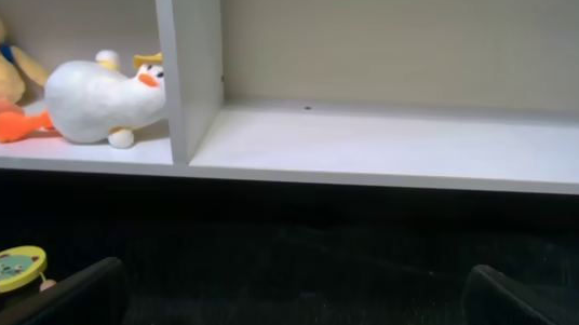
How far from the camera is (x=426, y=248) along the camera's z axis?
358 millimetres

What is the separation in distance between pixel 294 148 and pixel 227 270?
130 millimetres

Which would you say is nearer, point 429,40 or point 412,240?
point 412,240

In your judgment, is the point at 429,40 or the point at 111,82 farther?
the point at 429,40

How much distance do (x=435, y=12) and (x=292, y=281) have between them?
0.348 metres

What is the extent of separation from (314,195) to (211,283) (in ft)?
0.568

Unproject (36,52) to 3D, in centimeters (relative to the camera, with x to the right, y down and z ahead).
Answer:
(-30.8, -13.4, 43.1)

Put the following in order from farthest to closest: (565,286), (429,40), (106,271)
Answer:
1. (429,40)
2. (565,286)
3. (106,271)

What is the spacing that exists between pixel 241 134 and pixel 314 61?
0.153m

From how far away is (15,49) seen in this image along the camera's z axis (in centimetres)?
40.4

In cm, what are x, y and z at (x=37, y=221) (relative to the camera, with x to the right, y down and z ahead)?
(-27.2, 6.4, 38.5)

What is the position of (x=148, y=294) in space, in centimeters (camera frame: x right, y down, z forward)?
(-11.9, 11.2, 30.2)

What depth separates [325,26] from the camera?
42.9 cm

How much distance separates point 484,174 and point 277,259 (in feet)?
0.671

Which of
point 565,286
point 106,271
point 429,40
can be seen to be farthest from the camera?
point 429,40

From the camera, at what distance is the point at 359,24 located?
0.426 m

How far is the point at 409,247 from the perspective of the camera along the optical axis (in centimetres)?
35.9

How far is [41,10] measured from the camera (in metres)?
0.412

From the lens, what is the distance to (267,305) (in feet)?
0.969

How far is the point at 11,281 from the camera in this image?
0.922 feet

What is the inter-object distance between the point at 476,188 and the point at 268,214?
21.5 cm

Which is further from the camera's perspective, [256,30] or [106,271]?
[256,30]

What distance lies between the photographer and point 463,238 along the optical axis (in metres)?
0.374
